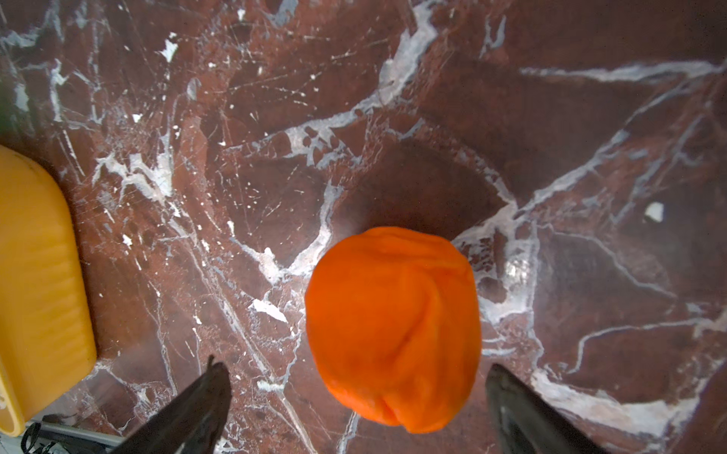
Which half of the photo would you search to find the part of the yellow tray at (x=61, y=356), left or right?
left
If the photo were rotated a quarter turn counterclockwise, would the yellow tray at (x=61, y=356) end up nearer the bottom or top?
bottom
